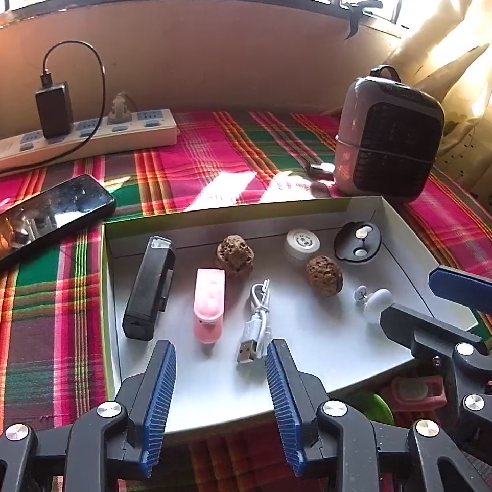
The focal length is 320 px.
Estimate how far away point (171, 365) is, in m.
0.112
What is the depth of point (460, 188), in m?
0.385
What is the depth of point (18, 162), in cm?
31.3
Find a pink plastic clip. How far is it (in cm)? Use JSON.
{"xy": [209, 288], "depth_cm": 18.8}
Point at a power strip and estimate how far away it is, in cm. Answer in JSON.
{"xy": [149, 127], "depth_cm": 34.9}
